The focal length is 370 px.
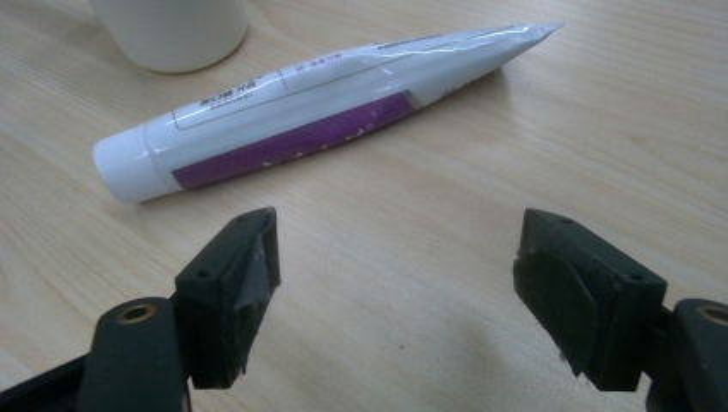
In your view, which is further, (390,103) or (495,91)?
(495,91)

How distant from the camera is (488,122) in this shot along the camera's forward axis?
0.569 feet

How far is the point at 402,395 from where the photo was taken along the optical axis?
0.12m

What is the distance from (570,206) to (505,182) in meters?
0.03

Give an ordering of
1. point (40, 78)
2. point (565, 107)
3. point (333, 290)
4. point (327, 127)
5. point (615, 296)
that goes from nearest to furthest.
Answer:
point (615, 296)
point (333, 290)
point (327, 127)
point (565, 107)
point (40, 78)

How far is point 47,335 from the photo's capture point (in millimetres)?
129

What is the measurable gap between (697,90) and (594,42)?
0.05m

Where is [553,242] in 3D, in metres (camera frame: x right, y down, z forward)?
(0.042, 0.008, 0.081)

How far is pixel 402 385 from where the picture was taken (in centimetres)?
11.7

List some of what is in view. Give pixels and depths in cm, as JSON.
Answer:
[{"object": "toothpaste tube", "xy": [318, 98], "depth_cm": 15.2}]

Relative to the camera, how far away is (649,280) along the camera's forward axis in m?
0.06

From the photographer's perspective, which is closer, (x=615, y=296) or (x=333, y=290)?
(x=615, y=296)

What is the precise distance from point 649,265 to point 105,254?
0.673 ft

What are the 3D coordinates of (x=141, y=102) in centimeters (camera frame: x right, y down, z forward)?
(-11.4, -5.3, 19.1)

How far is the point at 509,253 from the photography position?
13.9 cm

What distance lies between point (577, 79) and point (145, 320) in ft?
0.68

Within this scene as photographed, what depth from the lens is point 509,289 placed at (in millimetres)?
131

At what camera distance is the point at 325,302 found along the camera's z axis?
0.432 ft
